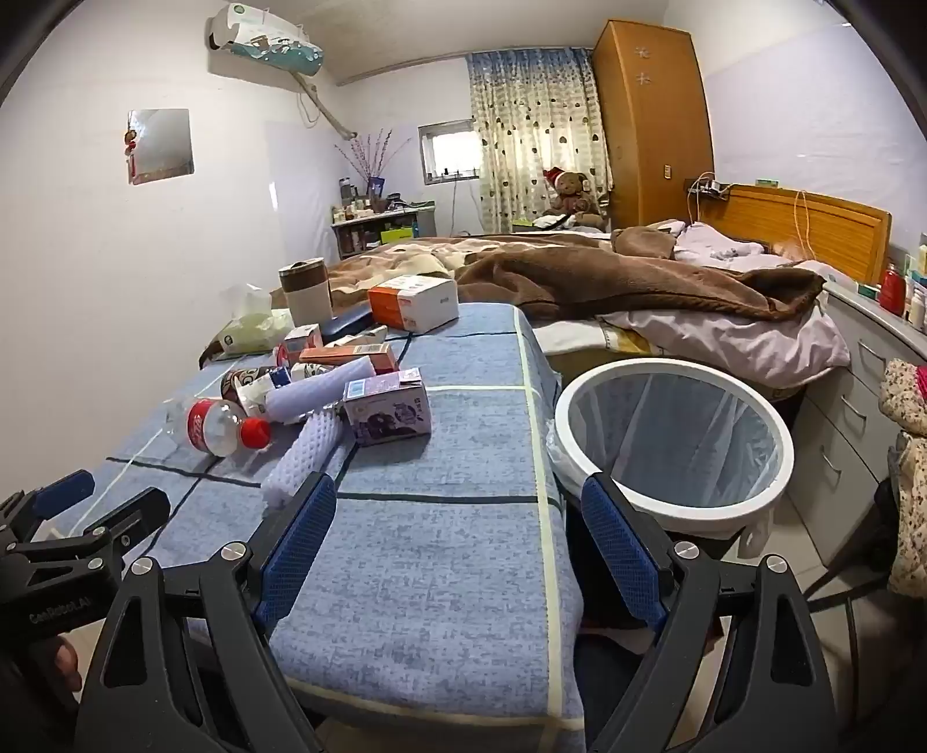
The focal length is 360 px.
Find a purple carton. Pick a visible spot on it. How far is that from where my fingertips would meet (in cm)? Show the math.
Where the fingertips would meet: at (457, 484), depth ≈ 12.9 cm
Purple carton: at (387, 406), depth ≈ 30.3 cm
Ahead = object depth − fingertip depth = 30.3 − 12.9 = 17.4 cm
Right of the fingertips ≈ -5.8 cm
Down from the fingertips ≈ -1.9 cm
Straight-line distance = √(ahead² + right² + down²) = √(17.4² + (-5.8)² + (-1.9)²) = 18.4 cm
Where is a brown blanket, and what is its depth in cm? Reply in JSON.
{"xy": [555, 281], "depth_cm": 80.9}
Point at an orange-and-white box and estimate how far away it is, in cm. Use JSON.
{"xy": [410, 302], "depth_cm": 52.3}
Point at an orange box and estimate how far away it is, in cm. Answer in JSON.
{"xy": [381, 354], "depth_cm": 35.9}
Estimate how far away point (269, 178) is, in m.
1.706
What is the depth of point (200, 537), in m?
0.221
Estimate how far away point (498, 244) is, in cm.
158.6
